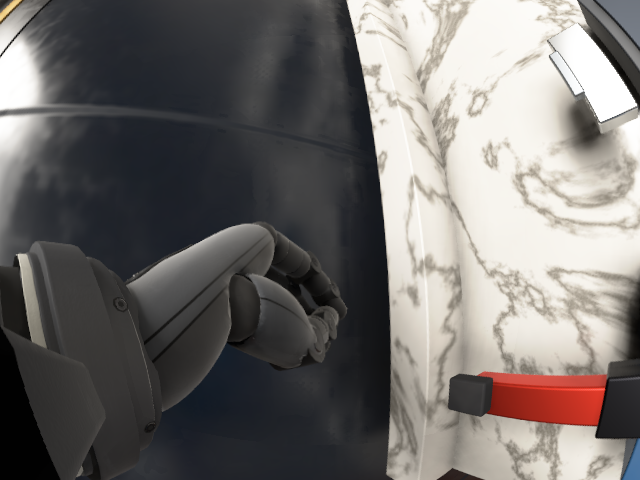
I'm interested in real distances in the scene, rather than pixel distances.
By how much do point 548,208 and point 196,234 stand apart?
0.312 meters

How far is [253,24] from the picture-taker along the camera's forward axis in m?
0.309

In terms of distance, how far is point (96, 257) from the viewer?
0.564 ft

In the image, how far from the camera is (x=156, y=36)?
9.07 inches

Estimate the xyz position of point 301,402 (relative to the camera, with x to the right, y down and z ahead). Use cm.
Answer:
(-1.9, 16.6, 23.0)

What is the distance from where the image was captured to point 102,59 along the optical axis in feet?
0.626

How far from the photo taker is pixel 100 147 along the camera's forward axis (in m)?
0.186

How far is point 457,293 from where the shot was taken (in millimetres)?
230

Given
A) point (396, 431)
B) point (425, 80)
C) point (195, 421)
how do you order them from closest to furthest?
point (195, 421), point (396, 431), point (425, 80)

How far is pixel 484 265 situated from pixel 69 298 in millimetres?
275

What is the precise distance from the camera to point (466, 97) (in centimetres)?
23.3

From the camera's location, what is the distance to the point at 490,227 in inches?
8.35

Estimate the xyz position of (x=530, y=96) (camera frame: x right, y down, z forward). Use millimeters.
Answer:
(199, -136, 163)

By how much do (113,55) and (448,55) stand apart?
432 millimetres

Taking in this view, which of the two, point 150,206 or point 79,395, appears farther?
point 150,206

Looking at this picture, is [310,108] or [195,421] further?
[310,108]

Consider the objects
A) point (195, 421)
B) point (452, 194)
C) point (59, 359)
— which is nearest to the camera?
point (59, 359)

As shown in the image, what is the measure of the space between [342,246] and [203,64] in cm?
29.1

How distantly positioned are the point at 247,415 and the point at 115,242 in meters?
0.201

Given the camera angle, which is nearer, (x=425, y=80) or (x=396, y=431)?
(x=396, y=431)

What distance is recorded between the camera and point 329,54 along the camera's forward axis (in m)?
0.367

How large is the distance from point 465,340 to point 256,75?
398 millimetres

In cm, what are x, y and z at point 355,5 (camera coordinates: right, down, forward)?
(6.6, -43.8, 34.6)
